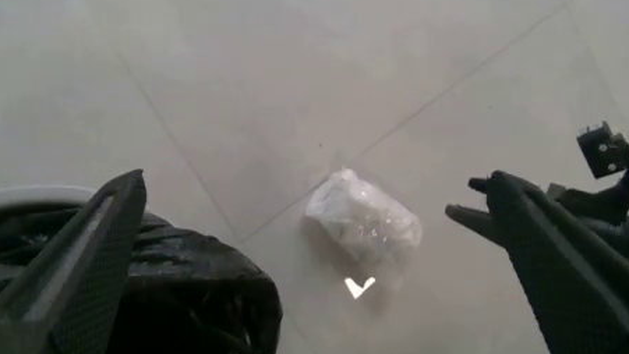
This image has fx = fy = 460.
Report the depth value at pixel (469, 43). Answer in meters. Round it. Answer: approx. 0.78 meters
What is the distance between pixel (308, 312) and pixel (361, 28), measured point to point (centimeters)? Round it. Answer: approx. 41 centimeters
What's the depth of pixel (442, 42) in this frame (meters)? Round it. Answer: approx. 0.75 meters
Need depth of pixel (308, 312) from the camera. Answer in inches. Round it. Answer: approx. 23 inches
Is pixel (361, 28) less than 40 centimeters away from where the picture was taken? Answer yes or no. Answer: no
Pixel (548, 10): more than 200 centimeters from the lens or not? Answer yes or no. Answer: no
